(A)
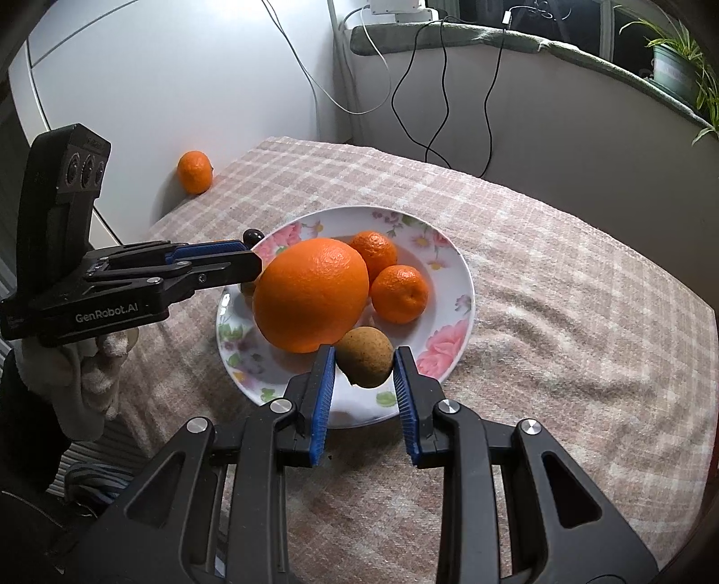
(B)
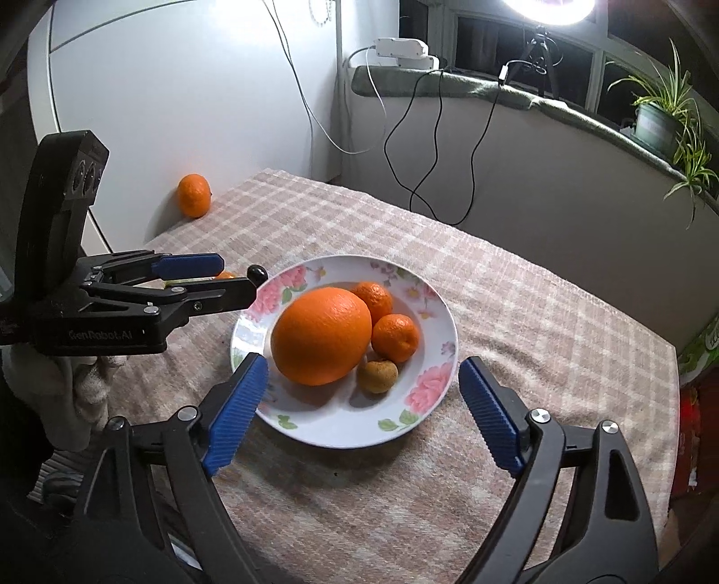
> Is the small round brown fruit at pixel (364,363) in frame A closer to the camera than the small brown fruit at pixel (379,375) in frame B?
yes
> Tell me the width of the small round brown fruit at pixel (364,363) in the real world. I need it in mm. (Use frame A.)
24
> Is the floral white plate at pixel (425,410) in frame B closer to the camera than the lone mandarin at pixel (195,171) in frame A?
yes
